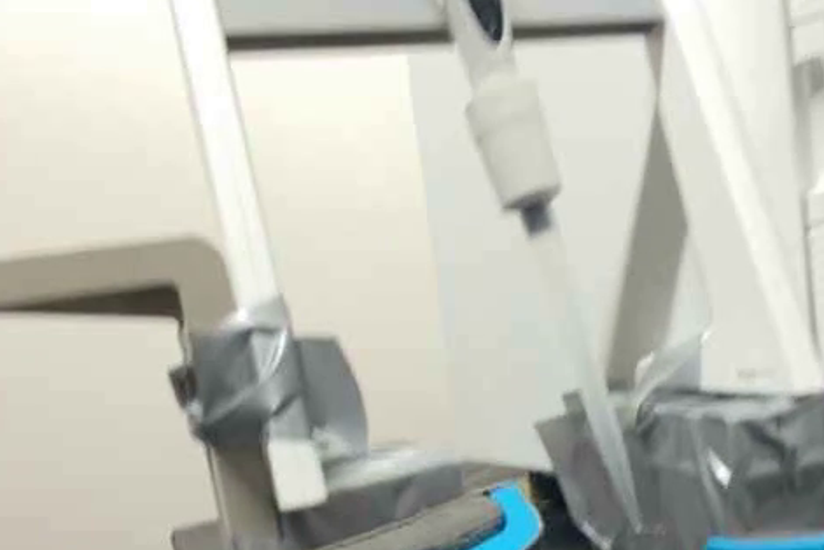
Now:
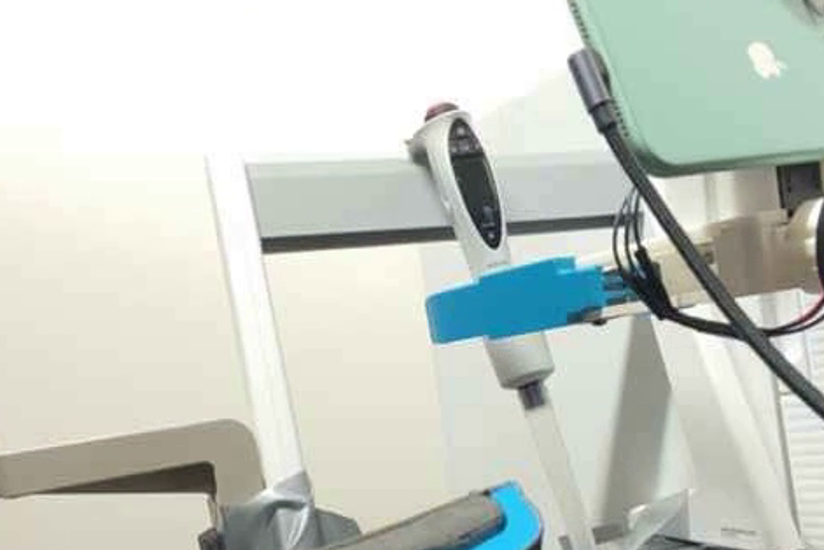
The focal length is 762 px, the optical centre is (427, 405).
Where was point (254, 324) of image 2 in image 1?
[219, 131]
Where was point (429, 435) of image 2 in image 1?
[427, 310]
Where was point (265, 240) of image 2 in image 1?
[229, 38]
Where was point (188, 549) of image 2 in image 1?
[181, 427]
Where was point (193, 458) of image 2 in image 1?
[154, 277]
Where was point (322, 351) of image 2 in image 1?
[313, 219]
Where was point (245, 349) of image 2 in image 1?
[210, 159]
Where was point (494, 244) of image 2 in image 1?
[495, 39]
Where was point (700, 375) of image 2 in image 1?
[724, 208]
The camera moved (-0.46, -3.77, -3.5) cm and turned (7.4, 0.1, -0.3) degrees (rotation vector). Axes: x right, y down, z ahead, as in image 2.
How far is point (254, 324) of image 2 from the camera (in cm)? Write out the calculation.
In image 1: (219, 131)
Lens distortion: small
Without the rotation = (219, 131) rotated by (-7.4, -0.1, 0.3) degrees = (226, 237)
Disparity in y = 237 - 324 = -87 px
Pixels from centre = 237 - 405 = -168 px
Depth = (focal length · move down - pixels from centre · move ahead) / disparity = (762 · (-3.77) - (-168) · (-3.5)) / (-87) = (-2872.74 - 588) / (-87) = -3460.74 / (-87) = 39.8 cm
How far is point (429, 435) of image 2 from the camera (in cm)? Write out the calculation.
In image 1: (427, 310)
Lens distortion: small
Without the rotation = (427, 310) rotated by (-7.4, -0.1, 0.3) degrees = (426, 409)
Disparity in y = 409 - 435 = -26 px
Pixels from centre = 409 - 405 = 4 px
Depth = (focal length · move down - pixels from centre · move ahead) / disparity = (762 · (-3.77) - 4 · (-3.5)) / (-26) = (-2872.74 - (-14)) / (-26) = -2858.74 / (-26) = 110.0 cm
